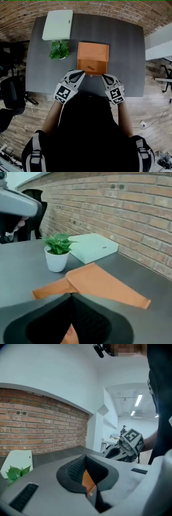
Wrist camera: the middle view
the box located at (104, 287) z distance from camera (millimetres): 348
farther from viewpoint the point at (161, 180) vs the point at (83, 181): point at (83, 181)
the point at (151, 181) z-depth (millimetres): 484
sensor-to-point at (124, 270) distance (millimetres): 582
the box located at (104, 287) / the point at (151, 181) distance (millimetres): 634
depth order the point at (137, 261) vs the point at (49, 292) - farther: point at (137, 261)
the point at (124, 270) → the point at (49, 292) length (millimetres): 410
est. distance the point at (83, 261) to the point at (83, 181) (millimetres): 766
